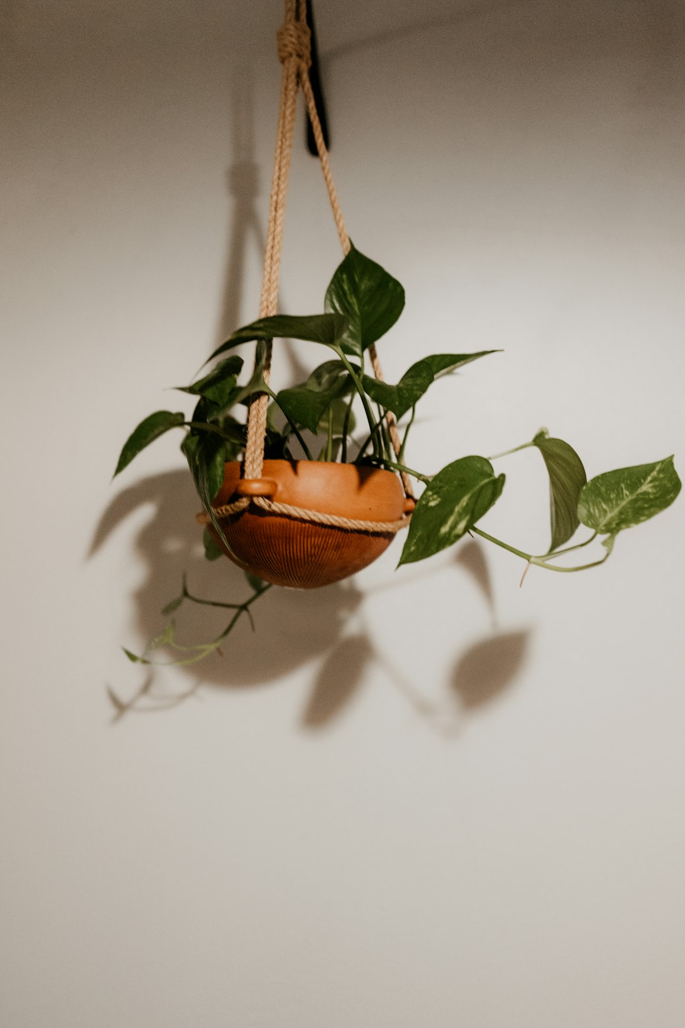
<question>How long would the green leaf at <288, 330> be if I held it up to a ruler?</question>
<answer>11.0 cm</answer>
<question>Please report the distance between the lens and the leaf stem at <539, 560>.</question>
<answer>79.0 cm</answer>
<question>If I drew a straight line from the green leaf at <288, 330> to the brown clay pot at <306, 539>, how long would it be?</question>
<answer>17.5 cm</answer>
